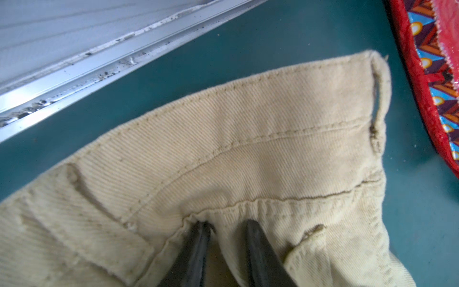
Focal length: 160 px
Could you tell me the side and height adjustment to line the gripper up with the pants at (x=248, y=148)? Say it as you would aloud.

one centimetre right; five centimetres up

